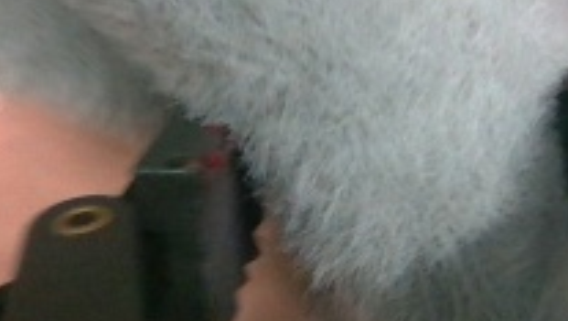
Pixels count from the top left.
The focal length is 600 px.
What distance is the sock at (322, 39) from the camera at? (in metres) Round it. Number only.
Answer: 0.08
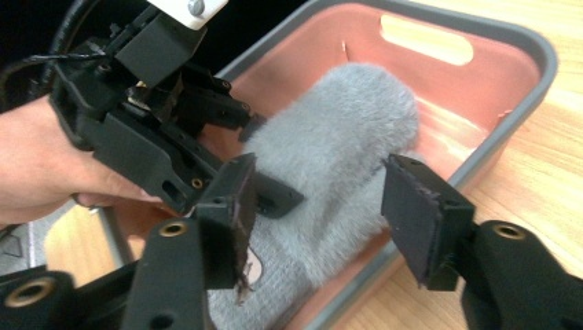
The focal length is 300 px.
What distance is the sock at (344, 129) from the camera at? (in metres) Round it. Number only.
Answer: 0.20
